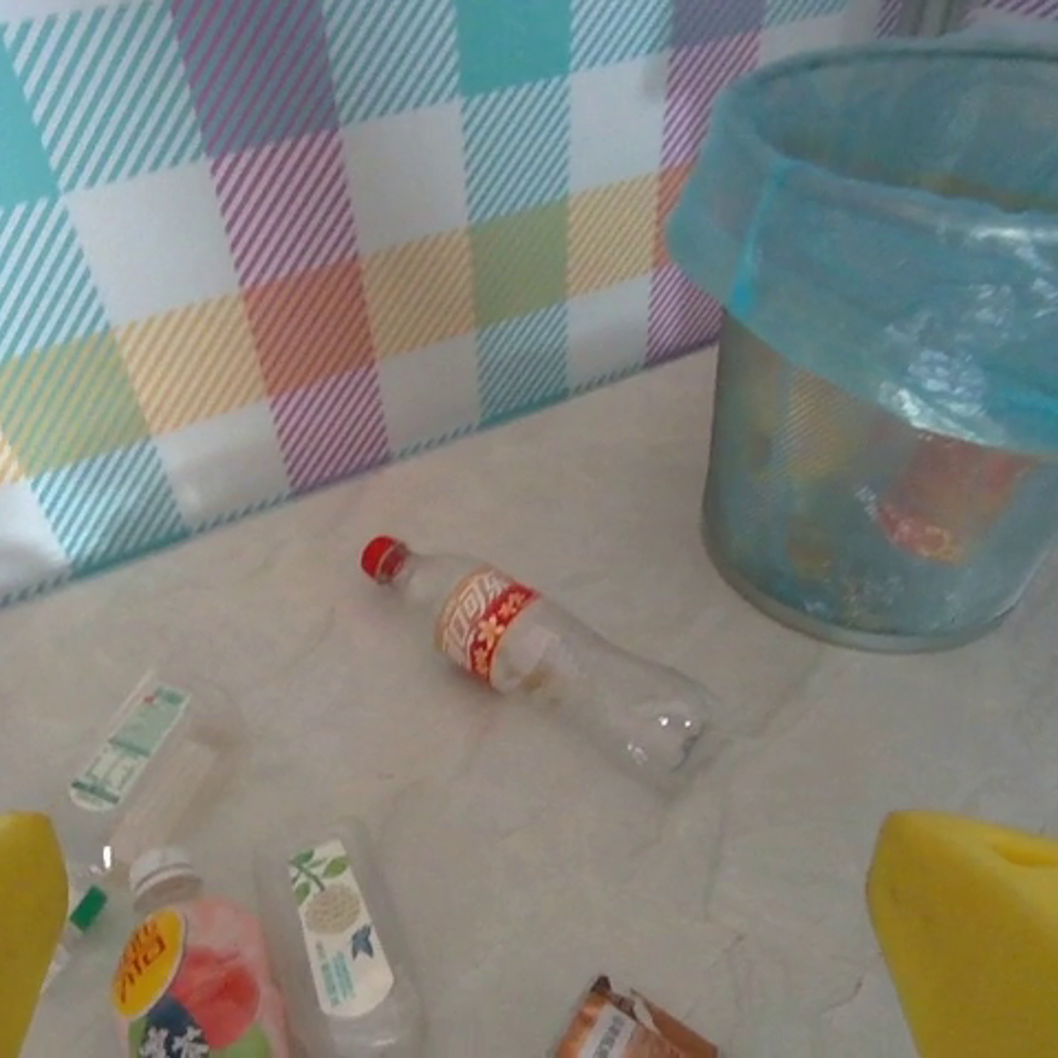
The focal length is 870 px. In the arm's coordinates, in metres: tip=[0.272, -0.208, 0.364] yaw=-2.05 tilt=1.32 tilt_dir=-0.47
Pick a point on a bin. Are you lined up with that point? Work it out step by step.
Bin: pixel (913, 530)
Spot straight below the gripper: below the picture
Gap right in the picture: about 0.235 m
Gap up in the picture: about 0.307 m
Picture right, in the arm's axes = (cos(yaw), sin(yaw)) = (cos(-2.05), sin(-2.05)) = (-0.461, -0.887)
Picture up, in the arm's axes = (-sin(yaw), cos(yaw)) = (0.887, -0.461)
Move = gap right * picture right + gap up * picture up = 0.235 * (-0.461, -0.887) + 0.307 * (0.887, -0.461) = (0.164, -0.350) m
Goal = tip + move = (0.272, -0.208) + (0.164, -0.350) = (0.436, -0.558) m
Length of the move = sqrt(0.164^2 + (-0.350)^2) = 0.387 m
Lined up (within 0.02 m)? 0.387 >= 0.02, so no
